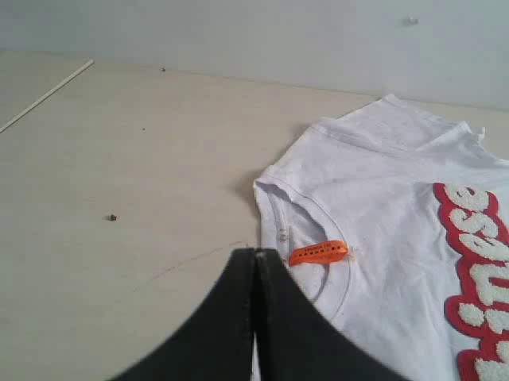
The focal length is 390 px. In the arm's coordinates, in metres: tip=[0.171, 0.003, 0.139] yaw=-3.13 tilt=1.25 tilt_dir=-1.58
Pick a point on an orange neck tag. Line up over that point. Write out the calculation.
Orange neck tag: pixel (318, 252)
Going straight down, the gripper lands: below the image
Error right in the image ≈ 0.067 m
Error up in the image ≈ 0.146 m
Image right, in the arm's axes = (cos(yaw), sin(yaw)) = (cos(-3.13), sin(-3.13)) = (-1.000, -0.012)
Image up, in the arm's axes = (-sin(yaw), cos(yaw)) = (0.012, -1.000)
Move = error right * image right + error up * image up = 0.067 * (-1.000, -0.012) + 0.146 * (0.012, -1.000) = (-0.065, -0.147) m
New position = tip + move = (0.171, 0.003) + (-0.065, -0.147) = (0.106, -0.144) m
Distance to move = sqrt((-0.065)^2 + (-0.147)^2) = 0.161 m
Lined up to begin with (within 0.02 m)? 0.161 >= 0.02, so no
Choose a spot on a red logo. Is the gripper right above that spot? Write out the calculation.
Red logo: pixel (477, 278)
Going straight down, the gripper lands: below the image
Error right in the image ≈ 0.206 m
Error up in the image ≈ 0.137 m
Image right, in the arm's axes = (cos(yaw), sin(yaw)) = (cos(-3.13), sin(-3.13)) = (-1.000, -0.012)
Image up, in the arm's axes = (-sin(yaw), cos(yaw)) = (0.012, -1.000)
Move = error right * image right + error up * image up = 0.206 * (-1.000, -0.012) + 0.137 * (0.012, -1.000) = (-0.204, -0.139) m
New position = tip + move = (0.171, 0.003) + (-0.204, -0.139) = (-0.033, -0.136) m
Distance to move = sqrt((-0.204)^2 + (-0.139)^2) = 0.247 m
Lined up (within 0.02 m)? 0.247 >= 0.02, so no
